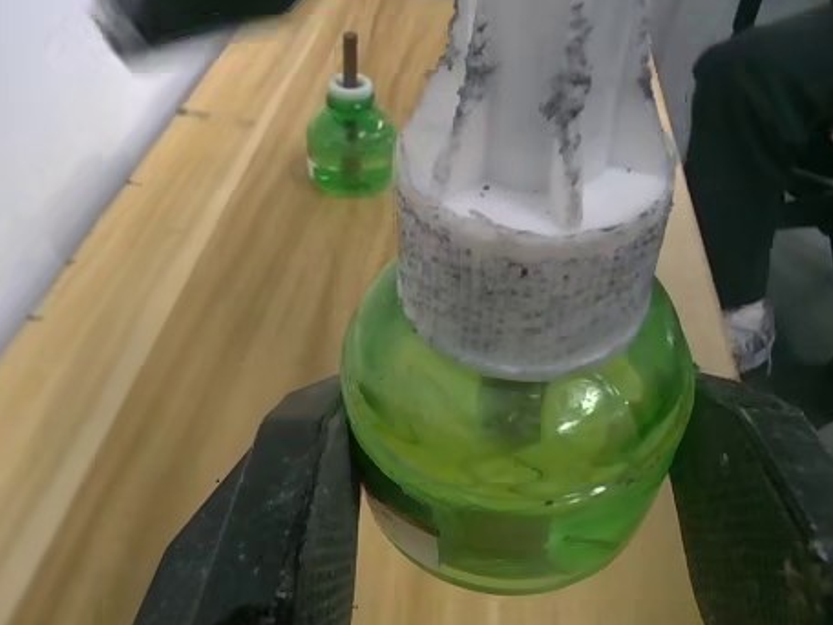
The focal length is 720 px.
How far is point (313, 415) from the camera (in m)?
0.08
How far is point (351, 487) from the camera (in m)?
0.08
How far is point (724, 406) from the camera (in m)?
0.08
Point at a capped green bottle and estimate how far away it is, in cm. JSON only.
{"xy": [506, 448], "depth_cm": 7.1}
